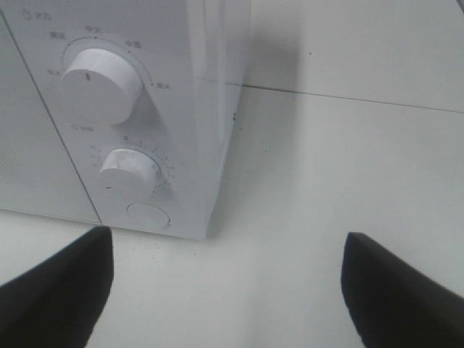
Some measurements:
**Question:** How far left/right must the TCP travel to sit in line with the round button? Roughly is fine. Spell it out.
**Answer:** left sixty-six millimetres

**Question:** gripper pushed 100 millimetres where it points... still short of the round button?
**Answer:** yes

